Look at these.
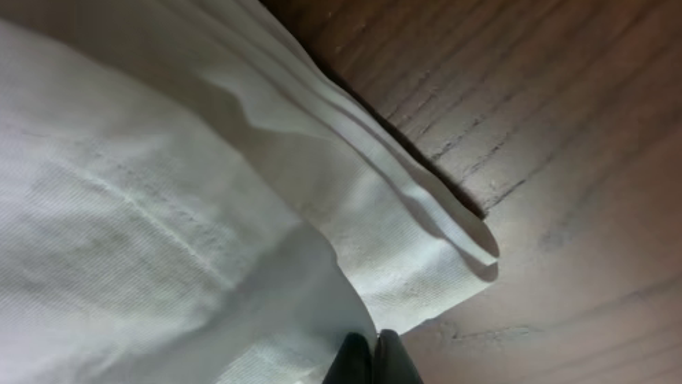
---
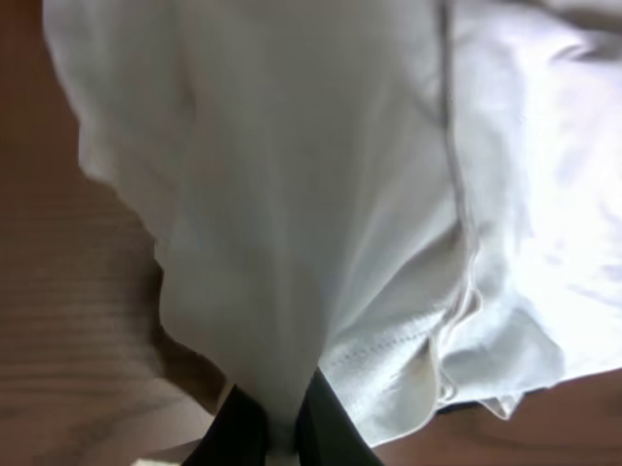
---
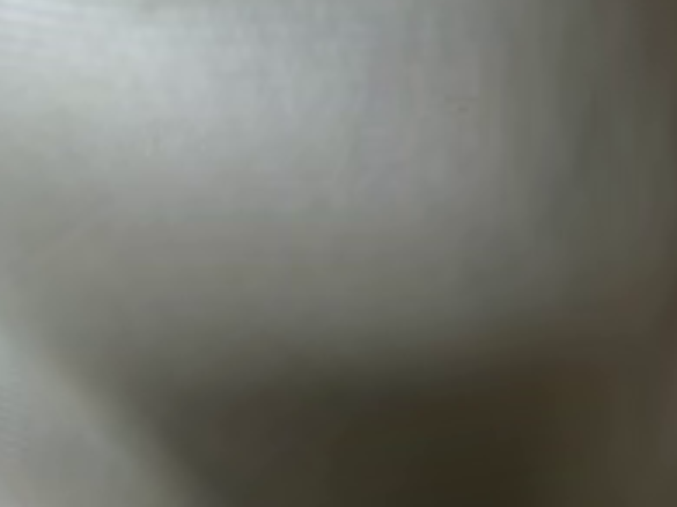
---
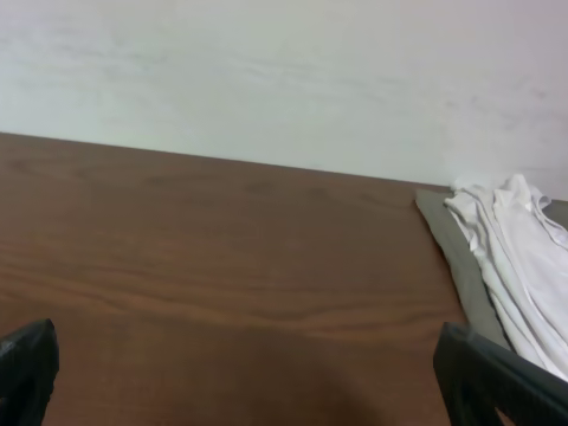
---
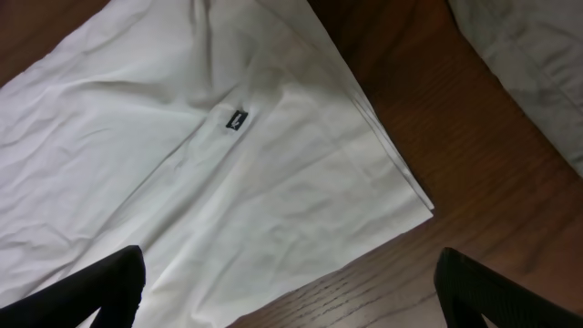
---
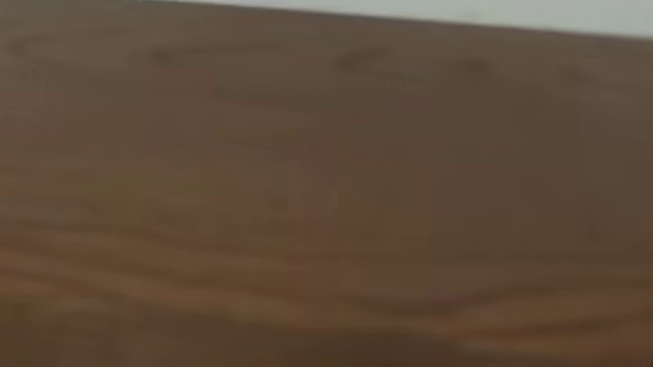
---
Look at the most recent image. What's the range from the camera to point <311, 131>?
0.457 metres
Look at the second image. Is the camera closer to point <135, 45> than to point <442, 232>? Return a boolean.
true
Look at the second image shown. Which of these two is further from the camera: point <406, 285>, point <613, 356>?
point <613, 356>
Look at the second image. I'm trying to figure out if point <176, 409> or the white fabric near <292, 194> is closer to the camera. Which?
the white fabric near <292, 194>
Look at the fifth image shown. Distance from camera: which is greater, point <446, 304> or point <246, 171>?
point <246, 171>
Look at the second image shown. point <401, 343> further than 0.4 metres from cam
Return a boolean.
false
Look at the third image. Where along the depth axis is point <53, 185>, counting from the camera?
0.090 metres
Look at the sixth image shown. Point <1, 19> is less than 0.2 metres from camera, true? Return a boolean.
false
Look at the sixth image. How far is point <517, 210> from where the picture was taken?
0.410 metres
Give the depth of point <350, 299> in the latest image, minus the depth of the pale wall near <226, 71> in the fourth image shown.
-0.200 metres
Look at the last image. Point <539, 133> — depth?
0.477 metres
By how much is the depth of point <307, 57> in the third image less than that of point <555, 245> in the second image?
0.117 metres
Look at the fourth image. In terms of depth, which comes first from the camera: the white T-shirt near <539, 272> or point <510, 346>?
point <510, 346>
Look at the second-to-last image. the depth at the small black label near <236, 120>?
0.248 metres
